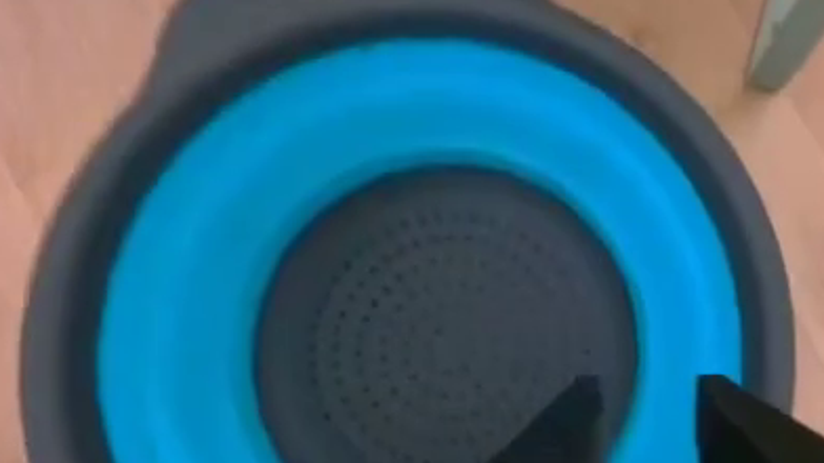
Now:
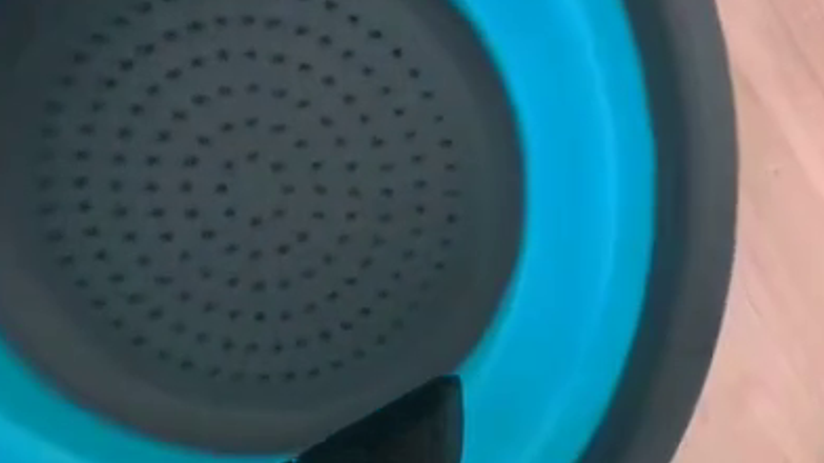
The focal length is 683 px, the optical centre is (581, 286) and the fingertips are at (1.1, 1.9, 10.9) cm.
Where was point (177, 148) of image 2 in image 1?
[400, 321]
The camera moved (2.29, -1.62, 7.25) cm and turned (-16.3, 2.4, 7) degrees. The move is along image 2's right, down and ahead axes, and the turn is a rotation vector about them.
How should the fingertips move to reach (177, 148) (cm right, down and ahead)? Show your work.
In image 1: (400, 321)
Lens distortion: small
Corrected for the turn = (400, 321) rotated by (16.3, -2.4, -7) degrees = (358, 148)
Parallax in x = 358 - 177 = 181 px
Pixels from centre = 358 - 581 = -223 px
Depth = (focal length * move right - pixels from centre * move ahead) / parallax = (683 * 2.29 - (-223) * 7.25) / 181 = (1564.07 - (-1616.75)) / 181 = 3180.82 / 181 = 17.6 cm
Right of the camera = (x - centre x) * depth / focal length = (177 - 581) * 17.6 / 683 = -10.4 cm
Down from the camera = (y - centre y) * depth / focal length = (148 - 286) * 17.6 / 683 = -3.6 cm
From the fingertips = (right, down, depth) - fingertips = (-10.4, -3.6, 17.6) - (1.1, 1.9, 10.9) = (-11.5, -5.5, 6.7) cm
Between the fingers? no
